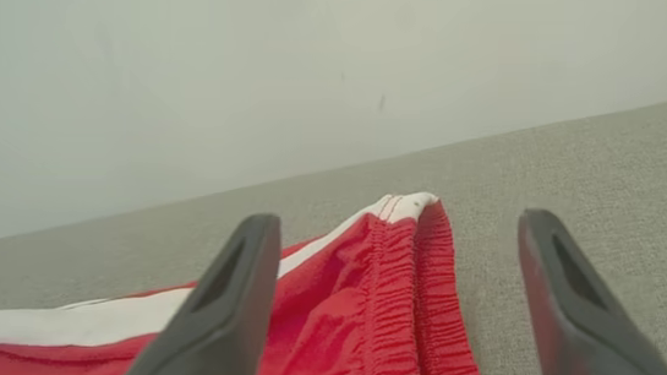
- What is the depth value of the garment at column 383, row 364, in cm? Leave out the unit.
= 19.2
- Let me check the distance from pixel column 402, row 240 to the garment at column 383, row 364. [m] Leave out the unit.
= 0.049
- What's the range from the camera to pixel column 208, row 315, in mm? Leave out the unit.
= 88
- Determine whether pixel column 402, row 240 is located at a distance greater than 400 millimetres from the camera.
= no
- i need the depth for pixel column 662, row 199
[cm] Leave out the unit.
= 30.3
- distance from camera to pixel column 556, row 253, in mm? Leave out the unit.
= 95
